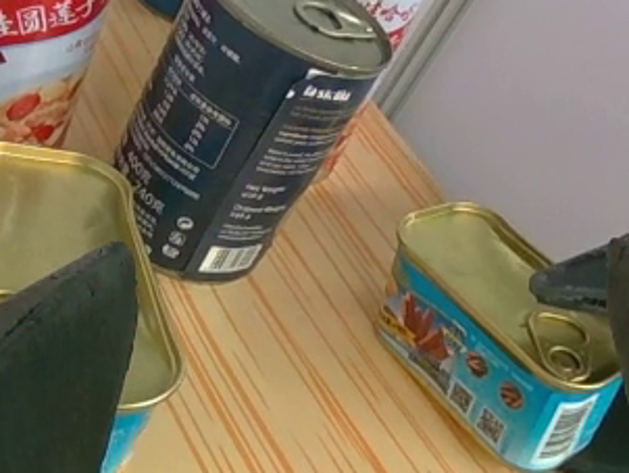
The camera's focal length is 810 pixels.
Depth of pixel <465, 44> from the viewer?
Approximately 0.985 meters.
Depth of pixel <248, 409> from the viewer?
Approximately 0.283 meters.
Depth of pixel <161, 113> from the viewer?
Approximately 0.288 meters.
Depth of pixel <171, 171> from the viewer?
Approximately 0.292 meters.
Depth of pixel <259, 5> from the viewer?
Approximately 0.271 meters.
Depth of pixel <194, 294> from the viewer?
Approximately 0.314 meters.
